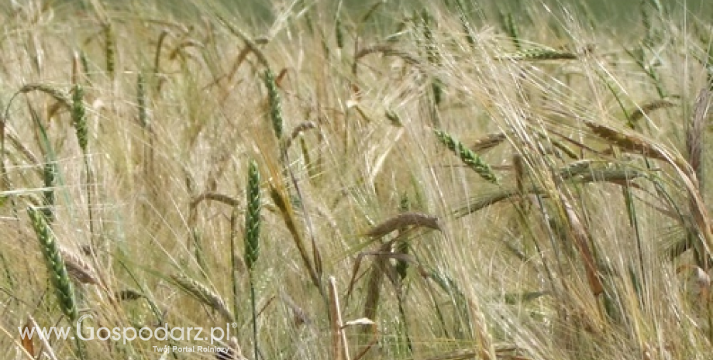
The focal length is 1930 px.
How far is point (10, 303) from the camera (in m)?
1.647
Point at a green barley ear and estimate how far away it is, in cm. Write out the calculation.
Location: (54, 263)
Endpoints: (33, 207), (74, 320)
Apparent span = √((74 − 33)² + (320 − 207)²) = 120 px
Physical span ≈ 8.5 cm
Depth = focal length × physical span / apparent span = 1930 × 8.5 / 120 = 136.7 cm
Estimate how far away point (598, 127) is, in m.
1.560
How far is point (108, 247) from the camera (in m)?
1.735
